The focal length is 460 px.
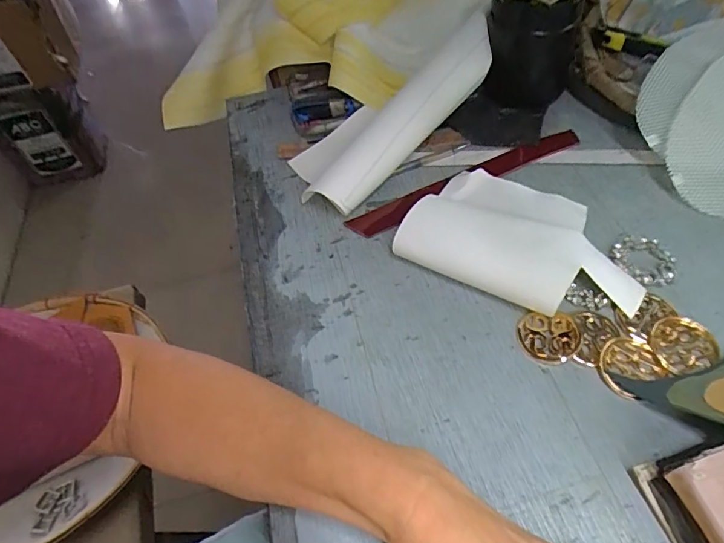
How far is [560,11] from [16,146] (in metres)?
1.853

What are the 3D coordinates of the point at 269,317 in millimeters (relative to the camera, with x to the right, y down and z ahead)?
(-76, 38, 391)

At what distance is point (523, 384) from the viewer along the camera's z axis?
1.079ft

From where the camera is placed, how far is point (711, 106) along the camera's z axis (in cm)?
40.7

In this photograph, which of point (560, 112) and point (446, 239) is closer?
point (446, 239)

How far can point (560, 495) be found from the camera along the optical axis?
284mm

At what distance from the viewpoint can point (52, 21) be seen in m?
1.386

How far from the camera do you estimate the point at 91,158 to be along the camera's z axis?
1707 mm

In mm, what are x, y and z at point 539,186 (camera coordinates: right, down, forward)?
(174, -83, 446)

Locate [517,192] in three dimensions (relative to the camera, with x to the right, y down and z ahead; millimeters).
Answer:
(148, -75, 433)

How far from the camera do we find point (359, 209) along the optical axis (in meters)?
0.448

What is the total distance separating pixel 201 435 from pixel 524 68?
466 mm

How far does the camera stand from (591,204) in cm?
42.8

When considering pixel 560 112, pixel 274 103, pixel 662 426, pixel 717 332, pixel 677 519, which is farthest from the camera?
pixel 274 103

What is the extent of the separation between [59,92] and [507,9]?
5.256 feet

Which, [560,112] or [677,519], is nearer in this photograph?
[677,519]

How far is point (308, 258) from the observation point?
0.423m

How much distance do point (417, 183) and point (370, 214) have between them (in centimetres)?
6.0

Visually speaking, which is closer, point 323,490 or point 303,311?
point 323,490

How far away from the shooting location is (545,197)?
0.433 m

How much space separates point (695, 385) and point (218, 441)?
1.022ft

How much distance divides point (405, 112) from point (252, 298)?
0.225m

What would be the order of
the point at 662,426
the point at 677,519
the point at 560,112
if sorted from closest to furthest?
the point at 677,519
the point at 662,426
the point at 560,112
